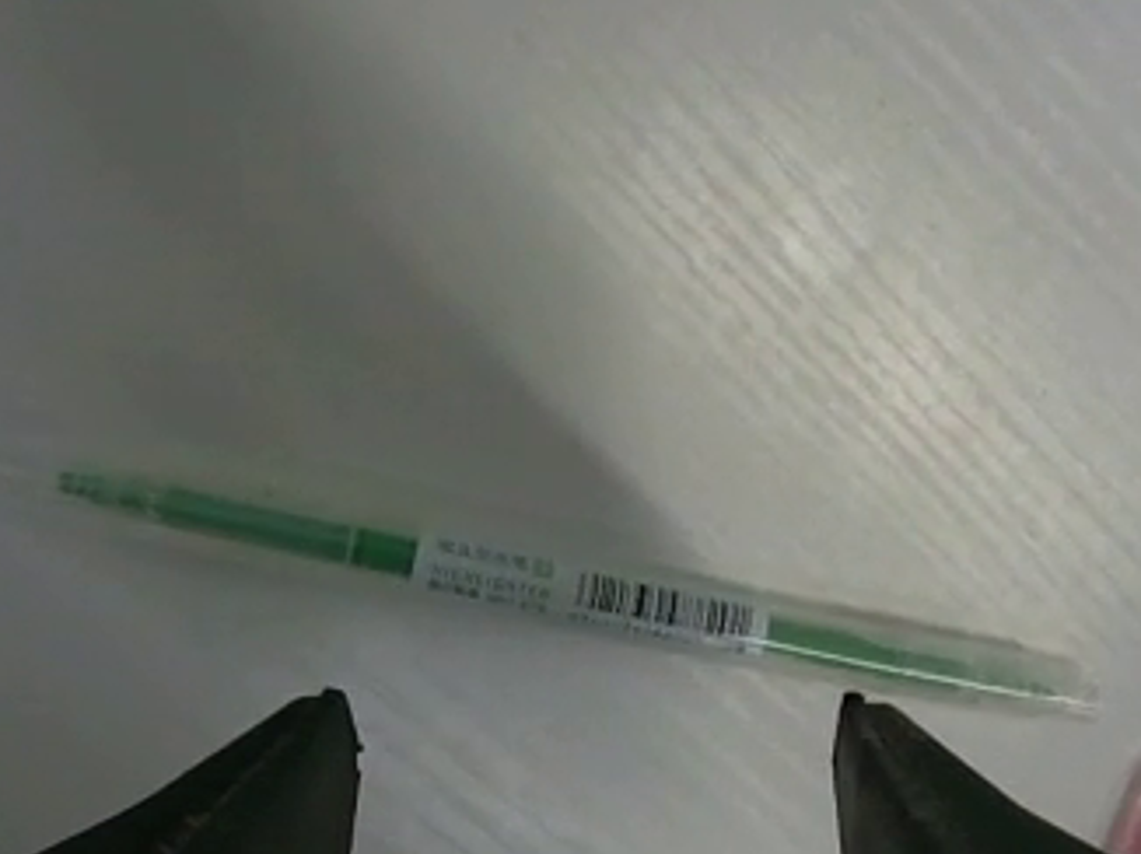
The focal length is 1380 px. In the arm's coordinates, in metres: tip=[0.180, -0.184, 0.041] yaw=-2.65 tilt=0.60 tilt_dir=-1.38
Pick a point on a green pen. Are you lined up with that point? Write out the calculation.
Green pen: at (624, 600)
Spot straight below the gripper: (539, 607)
Gap right in the picture ≈ 0.012 m
Gap up in the picture ≈ 0.001 m
Picture right, in the arm's axes = (cos(yaw), sin(yaw)) = (cos(-2.65), sin(-2.65)) = (-0.882, -0.472)
Picture up, in the arm's axes = (-sin(yaw), cos(yaw)) = (0.472, -0.882)
Move = gap right · picture right + gap up · picture up = 0.012 · (-0.882, -0.472) + 0.001 · (0.472, -0.882) = (-0.010, -0.007) m
New position = tip + move = (0.180, -0.184) + (-0.010, -0.007) = (0.170, -0.191) m
Length of the move = √((-0.010)² + (-0.007)²) = 0.012 m
Lined up (within 0.02 m)? 0.012 < 0.02, so yes
